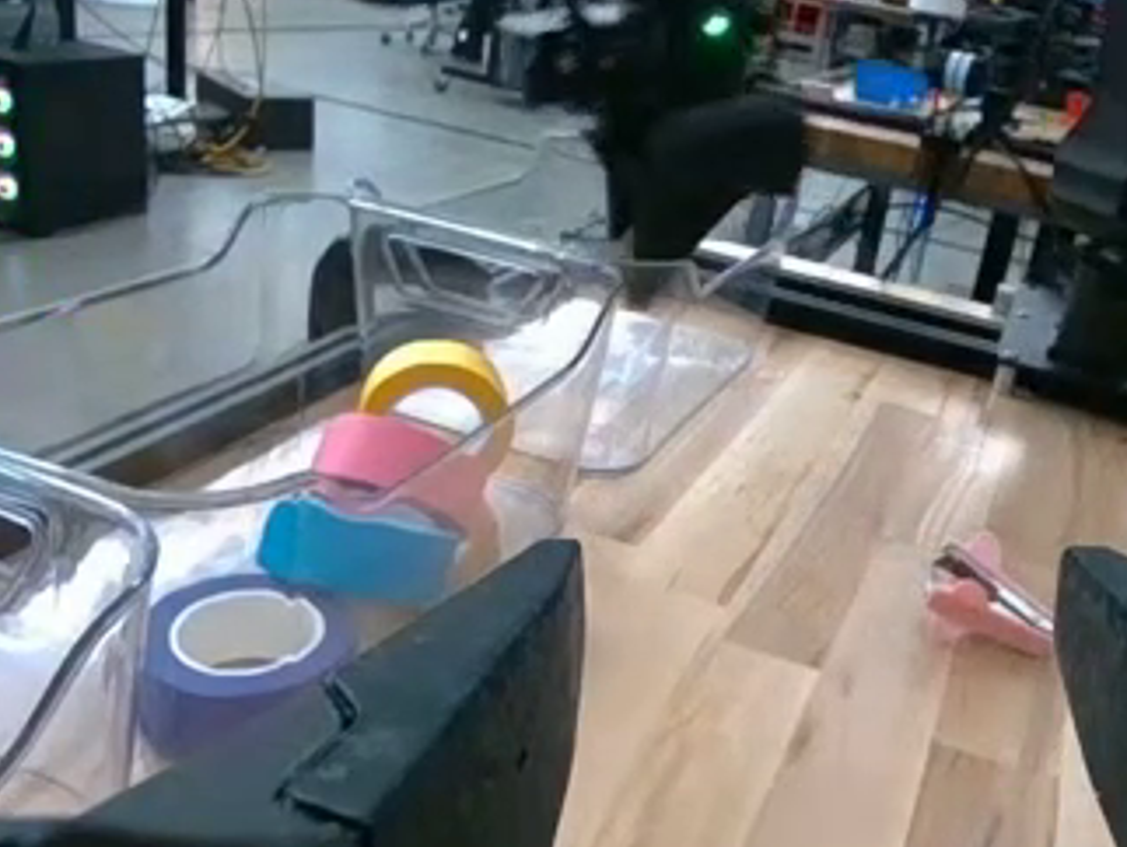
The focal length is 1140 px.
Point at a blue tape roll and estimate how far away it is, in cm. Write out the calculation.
Location: (246, 635)
Endpoints: (140, 693), (319, 598)
Span in pixels = √((319 − 140)² + (693 − 598)²) = 203 px
True span ≈ 5.6 cm
Depth = focal length × true span ÷ span in pixels = 1140 × 5.6 ÷ 203 = 31.4 cm
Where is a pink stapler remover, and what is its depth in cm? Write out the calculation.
Location: (985, 607)
Endpoints: (942, 547), (1015, 650)
Span in pixels = √((1015 − 942)² + (650 − 547)²) = 126 px
True span ≈ 5.4 cm
Depth = focal length × true span ÷ span in pixels = 1140 × 5.4 ÷ 126 = 48.9 cm
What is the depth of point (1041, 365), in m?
0.733
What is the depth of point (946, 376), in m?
0.744
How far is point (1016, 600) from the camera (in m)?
0.463
